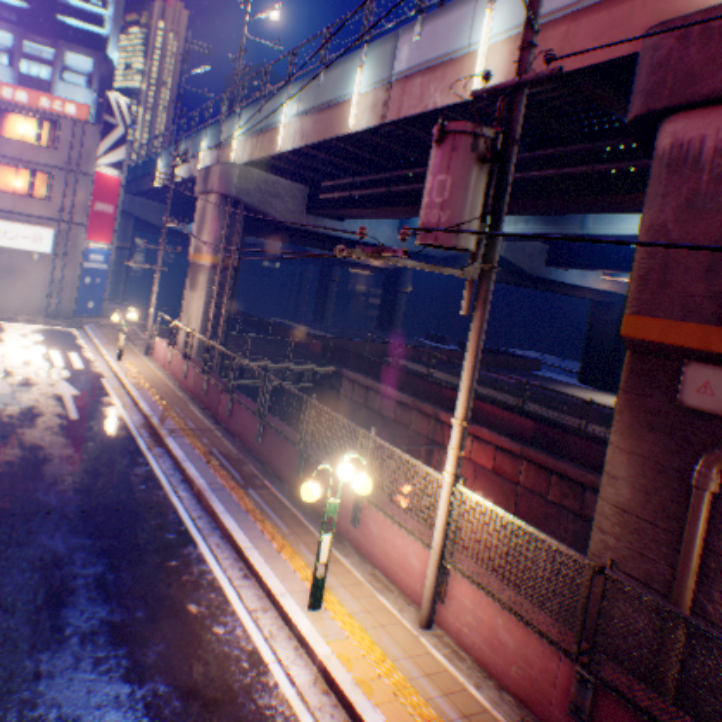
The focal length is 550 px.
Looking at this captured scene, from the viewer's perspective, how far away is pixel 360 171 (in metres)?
20.5

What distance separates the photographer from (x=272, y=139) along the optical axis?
2062 centimetres

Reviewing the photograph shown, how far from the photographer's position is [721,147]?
742 centimetres

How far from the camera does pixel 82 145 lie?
95.1 feet

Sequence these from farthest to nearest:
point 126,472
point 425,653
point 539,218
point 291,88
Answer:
point 539,218, point 291,88, point 126,472, point 425,653

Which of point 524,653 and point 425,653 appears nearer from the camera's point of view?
point 524,653

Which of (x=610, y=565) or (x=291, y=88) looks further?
(x=291, y=88)

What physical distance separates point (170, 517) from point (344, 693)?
5147 mm

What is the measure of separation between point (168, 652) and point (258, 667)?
1186 mm

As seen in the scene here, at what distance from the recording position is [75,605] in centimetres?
782

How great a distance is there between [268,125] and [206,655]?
62.1 feet

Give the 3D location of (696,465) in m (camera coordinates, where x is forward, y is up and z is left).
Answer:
(7.41, -1.17, -3.93)

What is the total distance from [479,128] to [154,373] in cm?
1786

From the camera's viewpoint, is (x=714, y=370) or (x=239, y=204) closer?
(x=714, y=370)

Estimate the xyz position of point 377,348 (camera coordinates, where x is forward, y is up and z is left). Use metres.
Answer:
(38.57, 1.10, -0.91)

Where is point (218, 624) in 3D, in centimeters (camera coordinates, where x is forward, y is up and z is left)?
(821, -371, 210)

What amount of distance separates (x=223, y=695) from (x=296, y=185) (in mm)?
21427

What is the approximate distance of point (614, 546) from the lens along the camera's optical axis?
8.54 meters

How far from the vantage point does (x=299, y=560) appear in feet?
32.9

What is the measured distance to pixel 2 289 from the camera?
2878 cm

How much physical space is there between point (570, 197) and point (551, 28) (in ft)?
15.0

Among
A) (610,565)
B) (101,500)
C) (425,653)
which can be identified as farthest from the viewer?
(101,500)

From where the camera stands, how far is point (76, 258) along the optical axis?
100 ft
